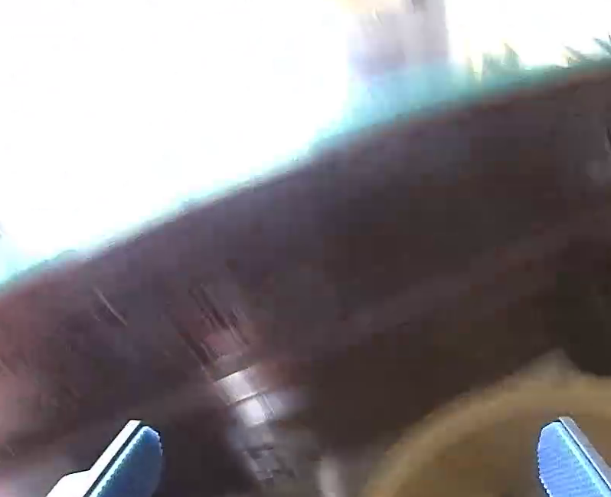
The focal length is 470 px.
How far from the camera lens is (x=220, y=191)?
165 mm

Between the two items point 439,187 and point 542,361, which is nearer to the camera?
point 439,187

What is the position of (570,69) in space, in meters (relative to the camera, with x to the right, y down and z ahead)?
(0.109, -0.078, 0.166)

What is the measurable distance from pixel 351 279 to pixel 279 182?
84mm

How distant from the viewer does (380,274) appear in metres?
0.244

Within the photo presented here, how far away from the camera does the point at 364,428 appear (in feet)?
1.035

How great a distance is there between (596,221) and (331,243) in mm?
193

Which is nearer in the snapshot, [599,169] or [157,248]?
[157,248]

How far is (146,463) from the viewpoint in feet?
0.320

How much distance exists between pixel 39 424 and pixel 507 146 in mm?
295

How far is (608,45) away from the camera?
171 mm

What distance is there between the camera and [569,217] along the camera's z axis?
0.264m

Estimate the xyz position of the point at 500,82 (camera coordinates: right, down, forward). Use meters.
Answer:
(0.073, -0.065, 0.162)

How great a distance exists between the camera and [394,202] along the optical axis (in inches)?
8.36

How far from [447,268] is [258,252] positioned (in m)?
0.113

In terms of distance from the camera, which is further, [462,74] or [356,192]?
[356,192]

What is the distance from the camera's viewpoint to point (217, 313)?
0.737ft
